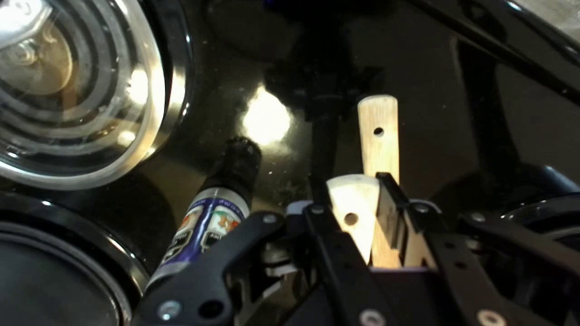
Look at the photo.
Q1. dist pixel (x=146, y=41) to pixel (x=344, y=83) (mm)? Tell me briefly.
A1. It's about 122 mm.

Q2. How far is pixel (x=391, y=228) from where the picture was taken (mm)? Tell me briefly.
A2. Approximately 147 mm.

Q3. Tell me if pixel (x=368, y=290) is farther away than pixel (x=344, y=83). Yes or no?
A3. No.

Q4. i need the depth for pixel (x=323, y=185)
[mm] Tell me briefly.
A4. I'd say 154 mm.

